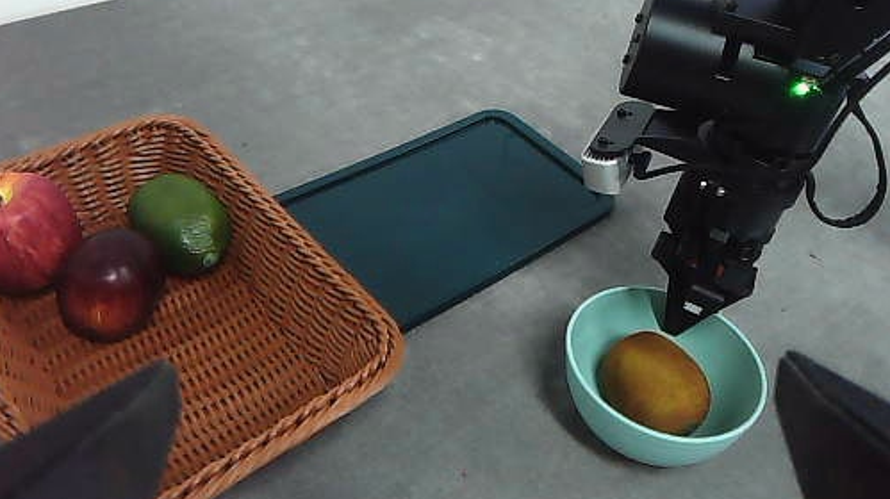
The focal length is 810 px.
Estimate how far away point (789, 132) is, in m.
0.420
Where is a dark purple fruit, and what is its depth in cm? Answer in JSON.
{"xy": [107, 284], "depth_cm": 47.6}
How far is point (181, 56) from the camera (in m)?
0.775
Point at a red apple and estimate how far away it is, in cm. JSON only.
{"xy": [13, 227], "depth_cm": 48.6}
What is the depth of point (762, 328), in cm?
58.8
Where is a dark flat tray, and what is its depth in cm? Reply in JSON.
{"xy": [441, 211], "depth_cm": 64.2}
